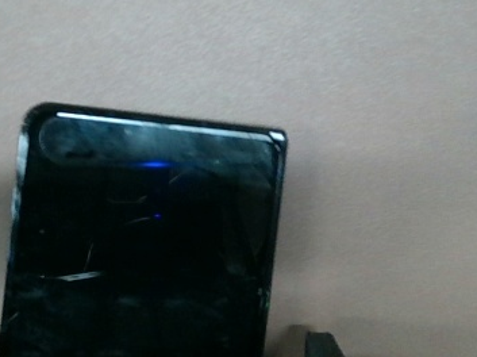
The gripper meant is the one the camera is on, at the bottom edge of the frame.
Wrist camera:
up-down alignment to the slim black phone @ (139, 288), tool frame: 2.7 centimetres up.
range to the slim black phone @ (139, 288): 13.8 centimetres.
